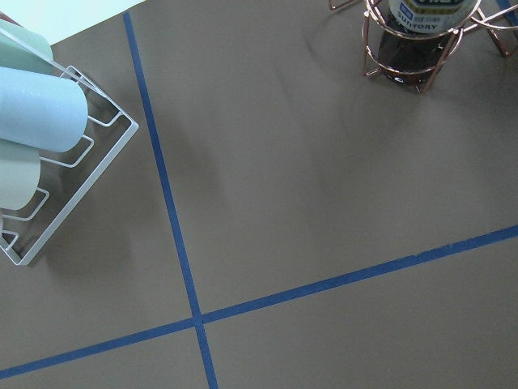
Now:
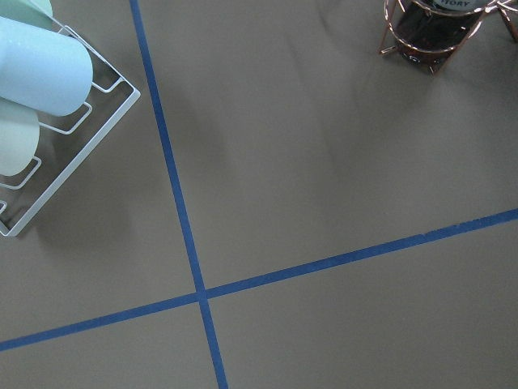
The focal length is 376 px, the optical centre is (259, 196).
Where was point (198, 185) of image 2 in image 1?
[193, 211]
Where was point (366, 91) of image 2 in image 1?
[353, 114]
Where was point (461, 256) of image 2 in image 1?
[456, 277]
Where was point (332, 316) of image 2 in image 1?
[326, 340]
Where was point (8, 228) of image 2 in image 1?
[20, 257]
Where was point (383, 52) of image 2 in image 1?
[367, 74]
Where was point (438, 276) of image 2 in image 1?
[433, 298]
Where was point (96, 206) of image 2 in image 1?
[99, 234]
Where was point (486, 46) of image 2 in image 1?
[473, 62]
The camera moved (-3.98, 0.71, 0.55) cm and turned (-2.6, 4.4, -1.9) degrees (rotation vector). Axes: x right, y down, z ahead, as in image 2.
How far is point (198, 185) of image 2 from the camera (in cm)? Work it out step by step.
Match in image 1: (193, 211)
Lens distortion: small
Without the rotation = (193, 211) rotated by (2.6, -4.4, 1.9) degrees = (163, 191)
Shift in x = 163 − 198 = -35 px
Pixels from centre = 163 − 259 = -96 px
Depth = (focal length × move right − pixels from centre × move ahead) ÷ shift = (376 × (-3.98) − (-96) × 0.55) ÷ (-35) = (-1496.48 − (-52.8)) ÷ (-35) = -1443.68 ÷ (-35) = 41.2 cm
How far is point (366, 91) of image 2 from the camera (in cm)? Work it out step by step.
Match in image 1: (353, 114)
Lens distortion: small
Without the rotation = (353, 114) rotated by (2.6, -4.4, 1.9) degrees = (327, 100)
Shift in x = 327 − 366 = -39 px
Pixels from centre = 327 − 259 = 68 px
Depth = (focal length × move right − pixels from centre × move ahead) ÷ shift = (376 × (-3.98) − 68 × 0.55) ÷ (-39) = (-1496.48 − 37.4) ÷ (-39) = -1533.88 ÷ (-39) = 39.3 cm
